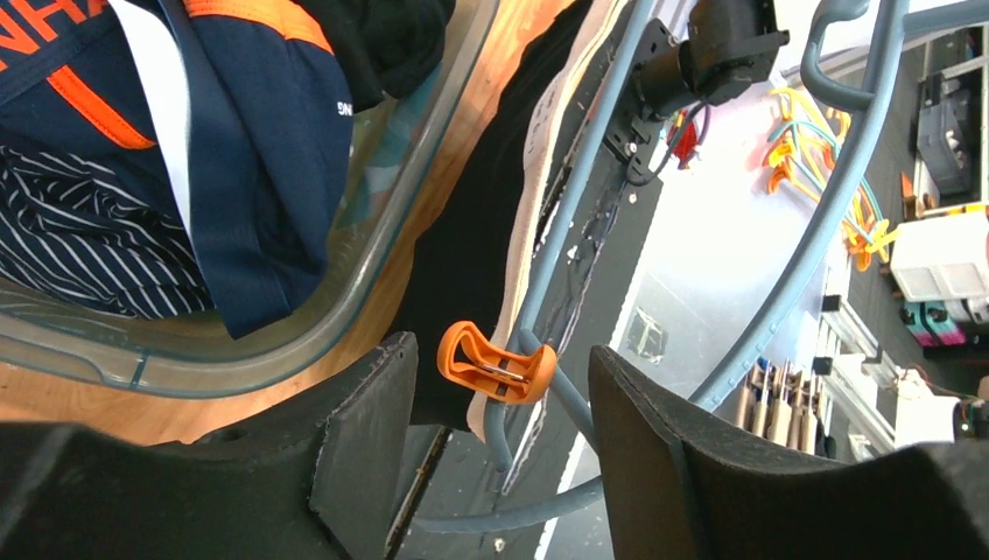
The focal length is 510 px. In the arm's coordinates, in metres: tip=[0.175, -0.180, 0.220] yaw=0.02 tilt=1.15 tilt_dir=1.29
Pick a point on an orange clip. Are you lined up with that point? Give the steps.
Orange clip: pixel (510, 376)
Spot straight below the gripper: (500, 347)
Offset right in the picture: about 0.000 m
Offset up in the picture: about -0.008 m
Picture right, in the arm's axes = (cos(yaw), sin(yaw)) = (cos(0.02), sin(0.02)) = (1.000, 0.020)
Picture up, in the arm's axes = (-sin(yaw), cos(yaw)) = (-0.020, 1.000)
Move = offset right * picture right + offset up * picture up = 0.000 * (1.000, 0.020) + (-0.008) * (-0.020, 1.000) = (0.000, -0.008) m
New position = tip + move = (0.175, -0.180) + (0.000, -0.008) = (0.175, -0.188) m
Distance to move = sqrt(0.000^2 + (-0.008)^2) = 0.008 m
Lined up (within 0.02 m)? 0.008 < 0.02, so yes
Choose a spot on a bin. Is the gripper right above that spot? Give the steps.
Bin: pixel (169, 356)
Spot straight below the gripper: (500, 347)
Offset right in the picture: about -0.083 m
Offset up in the picture: about -0.003 m
Picture right, in the arm's axes = (cos(yaw), sin(yaw)) = (cos(0.02), sin(0.02)) = (1.000, 0.020)
Picture up, in the arm's axes = (-sin(yaw), cos(yaw)) = (-0.020, 1.000)
Move = offset right * picture right + offset up * picture up = -0.083 * (1.000, 0.020) + (-0.003) * (-0.020, 1.000) = (-0.083, -0.005) m
New position = tip + move = (0.175, -0.180) + (-0.083, -0.005) = (0.092, -0.185) m
Distance to move = sqrt((-0.083)^2 + (-0.005)^2) = 0.083 m
Lined up (within 0.02 m)? 0.083 >= 0.02, so no
